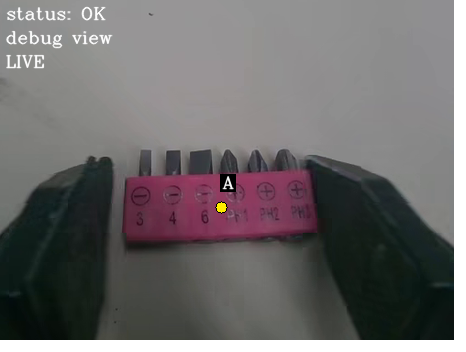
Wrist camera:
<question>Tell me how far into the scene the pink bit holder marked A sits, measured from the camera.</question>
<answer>around 8.8 cm</answer>
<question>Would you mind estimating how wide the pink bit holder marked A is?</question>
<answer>around 1.6 cm</answer>
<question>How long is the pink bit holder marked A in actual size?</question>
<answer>around 4.7 cm</answer>
